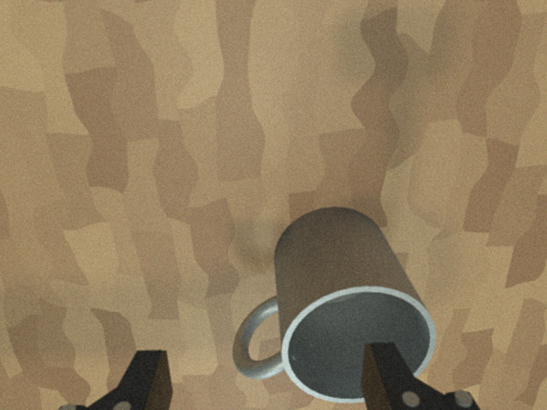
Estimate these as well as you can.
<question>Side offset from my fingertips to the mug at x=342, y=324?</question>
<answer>Right by 51mm</answer>
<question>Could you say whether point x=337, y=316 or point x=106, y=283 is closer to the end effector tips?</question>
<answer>Point x=337, y=316</answer>
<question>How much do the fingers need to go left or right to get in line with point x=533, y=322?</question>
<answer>Right by 205mm</answer>
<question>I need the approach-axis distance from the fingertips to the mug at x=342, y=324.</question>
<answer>105mm</answer>
